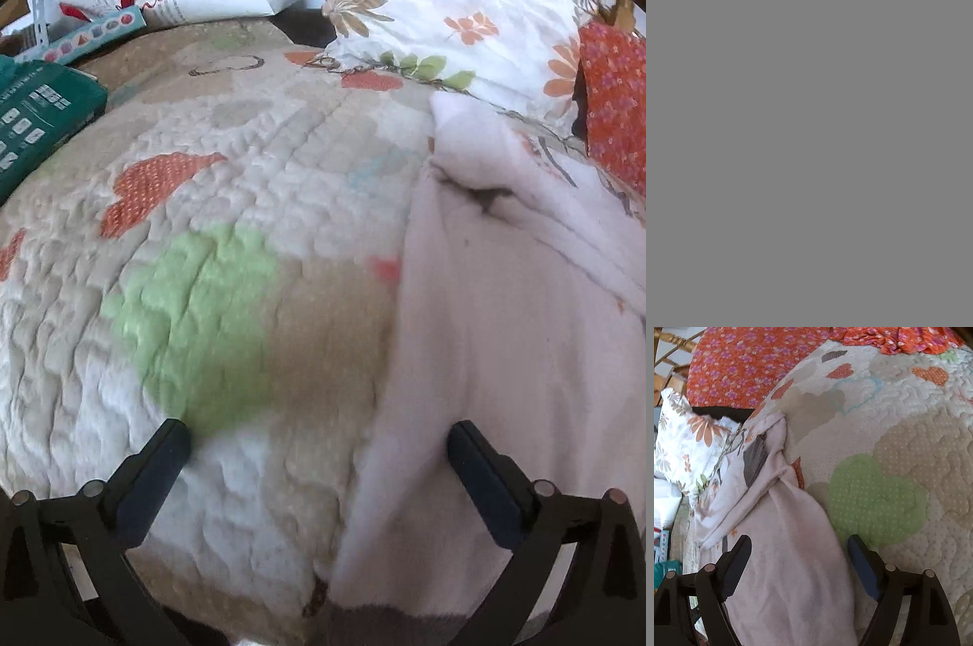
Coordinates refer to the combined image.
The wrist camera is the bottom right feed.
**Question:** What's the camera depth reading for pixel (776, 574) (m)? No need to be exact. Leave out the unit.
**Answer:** 0.14

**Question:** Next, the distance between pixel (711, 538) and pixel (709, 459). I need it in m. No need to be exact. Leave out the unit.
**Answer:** 0.32

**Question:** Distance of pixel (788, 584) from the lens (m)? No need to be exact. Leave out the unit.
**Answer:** 0.12

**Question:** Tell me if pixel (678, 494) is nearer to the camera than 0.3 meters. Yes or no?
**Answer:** no

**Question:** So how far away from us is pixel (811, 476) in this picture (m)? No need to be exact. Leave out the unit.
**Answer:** 0.17

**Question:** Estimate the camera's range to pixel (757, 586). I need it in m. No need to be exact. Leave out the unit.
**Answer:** 0.14

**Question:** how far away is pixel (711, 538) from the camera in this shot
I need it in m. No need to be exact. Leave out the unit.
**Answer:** 0.26

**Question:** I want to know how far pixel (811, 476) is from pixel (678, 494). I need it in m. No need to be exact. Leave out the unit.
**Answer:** 0.90

